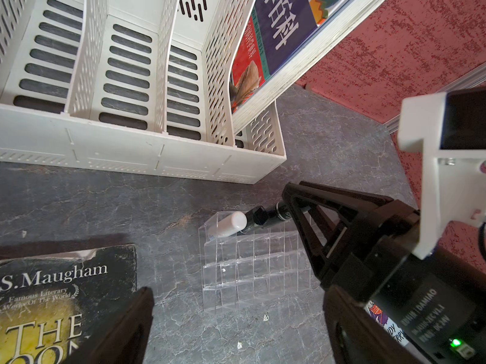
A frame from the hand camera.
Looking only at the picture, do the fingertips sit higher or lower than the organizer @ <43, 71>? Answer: Lower.
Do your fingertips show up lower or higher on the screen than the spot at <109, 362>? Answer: Higher.
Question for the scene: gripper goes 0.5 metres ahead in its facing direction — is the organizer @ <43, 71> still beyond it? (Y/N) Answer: N.
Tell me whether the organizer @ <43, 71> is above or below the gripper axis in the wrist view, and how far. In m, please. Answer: Up by 0.09 metres.
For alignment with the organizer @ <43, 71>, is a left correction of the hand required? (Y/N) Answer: Y.
